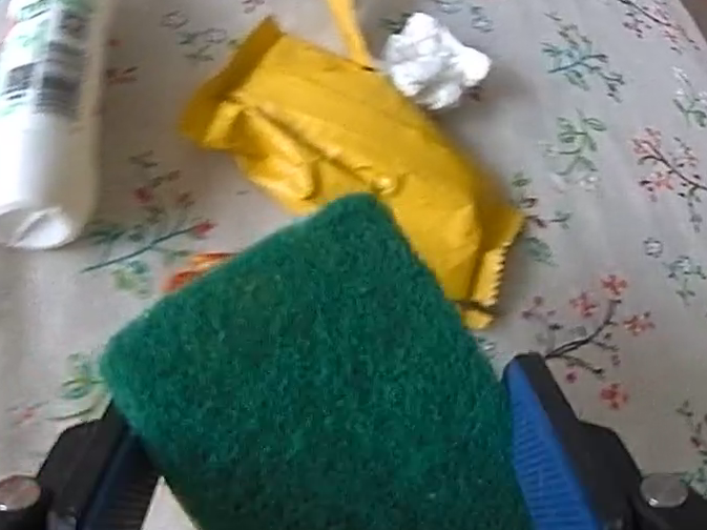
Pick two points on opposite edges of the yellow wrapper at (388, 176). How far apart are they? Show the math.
Physical size ≈ 11.8 cm
Edge pixels: (222, 70), (505, 250)
Size in the image = sqrt((505 - 222)^2 + (250 - 70)^2) = 335 px
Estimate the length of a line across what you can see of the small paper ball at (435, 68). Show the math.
Physical size ≈ 3.9 cm
Edge pixels: (389, 35), (471, 93)
Size in the image = sqrt((471 - 389)^2 + (93 - 35)^2) = 100 px
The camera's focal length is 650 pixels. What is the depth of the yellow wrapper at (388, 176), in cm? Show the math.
Depth = focal length * physical size / size in the image = 650 * 11.8 / 335 = 22.9 cm
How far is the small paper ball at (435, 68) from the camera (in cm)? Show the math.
Depth = focal length * physical size / size in the image = 650 * 3.9 / 100 = 25.4 cm
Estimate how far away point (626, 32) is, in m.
0.32
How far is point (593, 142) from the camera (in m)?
0.27
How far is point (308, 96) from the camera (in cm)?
22.3
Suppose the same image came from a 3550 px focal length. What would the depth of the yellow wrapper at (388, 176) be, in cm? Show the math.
Depth = focal length * physical size / size in the image = 3550 * 11.8 / 335 = 125.0 cm
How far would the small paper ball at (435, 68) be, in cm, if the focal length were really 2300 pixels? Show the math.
Depth = focal length * physical size / size in the image = 2300 * 3.9 / 100 = 89.7 cm
